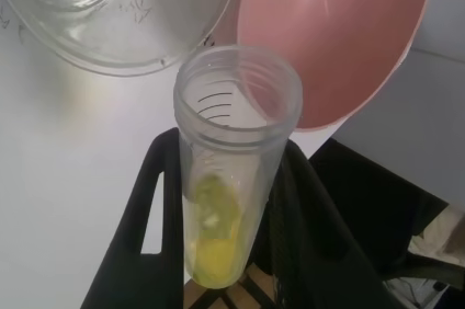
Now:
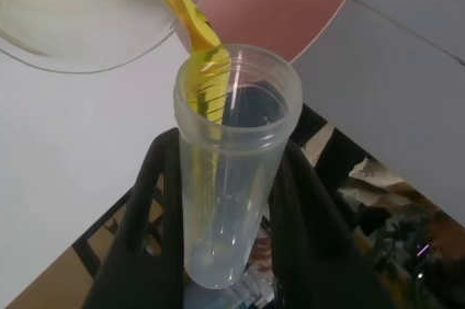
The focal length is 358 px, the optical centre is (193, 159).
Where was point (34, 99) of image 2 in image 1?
[112, 156]
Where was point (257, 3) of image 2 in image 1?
[318, 59]
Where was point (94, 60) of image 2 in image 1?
[165, 121]
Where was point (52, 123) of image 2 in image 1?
[128, 180]
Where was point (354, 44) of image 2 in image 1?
[449, 102]
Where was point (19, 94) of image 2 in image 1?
[99, 151]
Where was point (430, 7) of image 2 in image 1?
out of view
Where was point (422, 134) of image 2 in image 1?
out of view
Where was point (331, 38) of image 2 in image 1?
[422, 102]
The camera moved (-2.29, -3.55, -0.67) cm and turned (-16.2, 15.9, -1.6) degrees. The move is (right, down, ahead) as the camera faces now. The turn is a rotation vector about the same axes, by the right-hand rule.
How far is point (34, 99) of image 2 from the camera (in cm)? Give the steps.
In image 1: (112, 156)
Lens distortion: small
With the camera's turn undone = (112, 156) rotated by (16.2, -15.9, 1.6) degrees = (-9, 40)
Disparity in y = 40 − 99 = -59 px
Pixels from centre = 40 − 159 = -119 px
Depth = (focal length × move down − pixels from centre × move ahead) / disparity = (358 × (-3.55) − (-119) × (-0.67)) / (-59) = (-1270.9 − 79.73) / (-59) = -1350.63 / (-59) = 22.9 cm
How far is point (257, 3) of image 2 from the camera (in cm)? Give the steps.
In image 1: (318, 59)
Lens distortion: small
With the camera's turn undone = (318, 59) rotated by (16.2, -15.9, 1.6) degrees = (226, -50)
Disparity in y = -50 − 3 = -53 px
Pixels from centre = -50 − 159 = -209 px
Depth = (focal length × move down − pixels from centre × move ahead) / disparity = (358 × (-3.55) − (-209) × (-0.67)) / (-53) = (-1270.9 − 140.03) / (-53) = -1410.93 / (-53) = 26.6 cm
